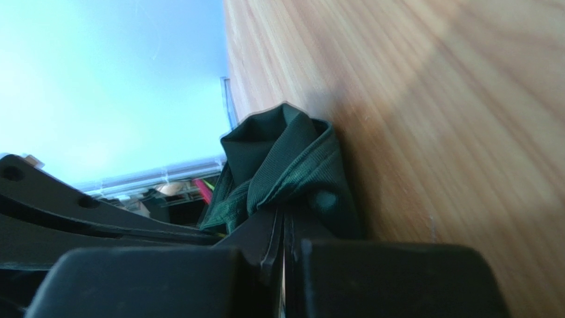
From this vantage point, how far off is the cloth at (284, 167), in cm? Approximately 10.4cm.
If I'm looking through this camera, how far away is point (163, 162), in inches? Roughly 29.6in.
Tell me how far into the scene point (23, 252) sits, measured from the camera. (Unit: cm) The depth is 12.0cm.
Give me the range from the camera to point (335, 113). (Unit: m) It's roughly 0.109m from the lens.
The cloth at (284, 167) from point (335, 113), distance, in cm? About 2.7cm, straight-line.
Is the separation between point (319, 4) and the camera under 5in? yep
